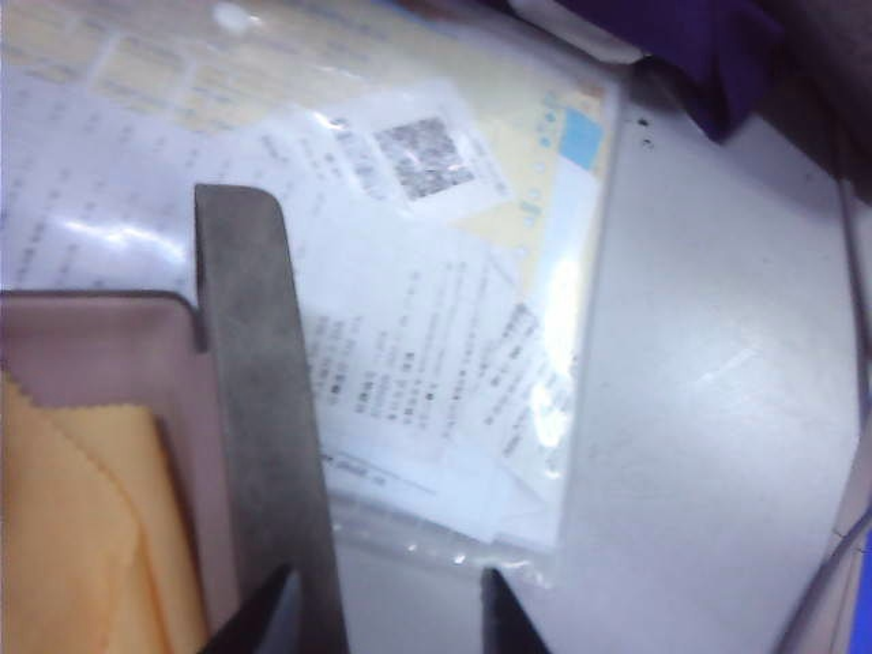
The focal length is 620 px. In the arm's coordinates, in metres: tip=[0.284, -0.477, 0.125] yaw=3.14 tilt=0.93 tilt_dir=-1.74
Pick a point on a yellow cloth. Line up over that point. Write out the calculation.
Yellow cloth: at (68, 533)
Where the gripper would land: (340, 585)
Offset right in the picture: about -0.067 m
Offset up in the picture: about 0.010 m
Picture right, in the arm's axes = (cos(yaw), sin(yaw)) = (cos(3.14), sin(3.14)) = (-1.000, 0.002)
Picture up, in the arm's axes = (-sin(yaw), cos(yaw)) = (-0.002, -1.000)
Move = offset right * picture right + offset up * picture up = -0.067 * (-1.000, 0.002) + 0.010 * (-0.002, -1.000) = (0.067, -0.010) m
Goal = tip + move = (0.284, -0.477) + (0.067, -0.010) = (0.351, -0.487) m
Distance to move = sqrt(0.067^2 + (-0.010)^2) = 0.068 m
Lined up already (within 0.02 m)? 0.068 >= 0.02, so no
